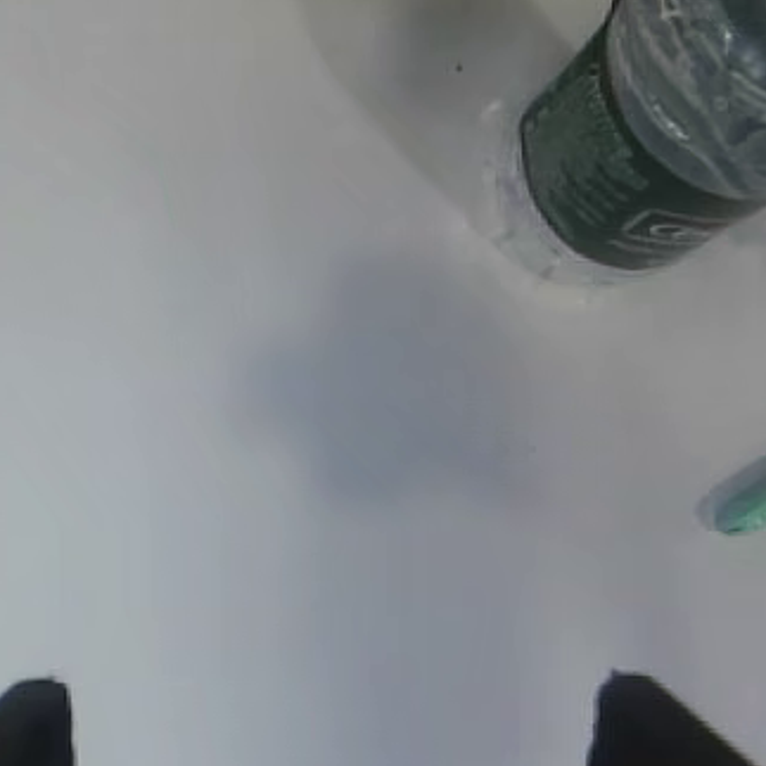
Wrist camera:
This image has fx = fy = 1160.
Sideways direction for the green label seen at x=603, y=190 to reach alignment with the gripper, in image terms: left.
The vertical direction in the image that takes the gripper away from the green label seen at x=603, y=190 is down.
